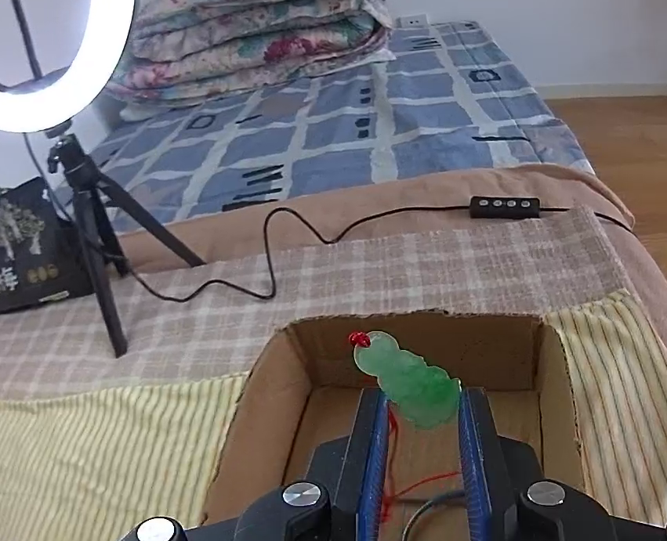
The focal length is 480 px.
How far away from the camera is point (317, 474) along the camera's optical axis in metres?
0.09

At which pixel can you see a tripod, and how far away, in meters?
(88, 207), 0.405 meters

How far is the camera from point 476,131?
0.64 m

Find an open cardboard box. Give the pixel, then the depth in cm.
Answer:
[245, 430], 25.4 cm

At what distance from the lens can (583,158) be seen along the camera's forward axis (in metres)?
0.53

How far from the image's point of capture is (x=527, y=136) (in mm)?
600

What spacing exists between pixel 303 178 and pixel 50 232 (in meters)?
0.33

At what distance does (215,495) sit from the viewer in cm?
22.0

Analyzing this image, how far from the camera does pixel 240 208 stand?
57.0cm

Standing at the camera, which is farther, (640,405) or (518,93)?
(518,93)

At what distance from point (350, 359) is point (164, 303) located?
24.1cm

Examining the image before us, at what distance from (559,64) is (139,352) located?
5.036 feet

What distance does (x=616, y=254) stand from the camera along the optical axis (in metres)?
0.35

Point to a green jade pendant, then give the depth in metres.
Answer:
(413, 379), 0.119 metres

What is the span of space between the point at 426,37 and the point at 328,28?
334 mm

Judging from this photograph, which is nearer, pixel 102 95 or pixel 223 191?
pixel 223 191

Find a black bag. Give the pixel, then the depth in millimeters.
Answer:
(16, 246), 489 millimeters

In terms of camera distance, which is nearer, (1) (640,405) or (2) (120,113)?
(1) (640,405)

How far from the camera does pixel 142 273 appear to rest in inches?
20.35

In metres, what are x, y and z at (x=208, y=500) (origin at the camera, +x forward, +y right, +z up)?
(0.216, -0.066, -0.112)

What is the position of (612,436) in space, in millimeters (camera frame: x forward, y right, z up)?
(241, 163, -101)
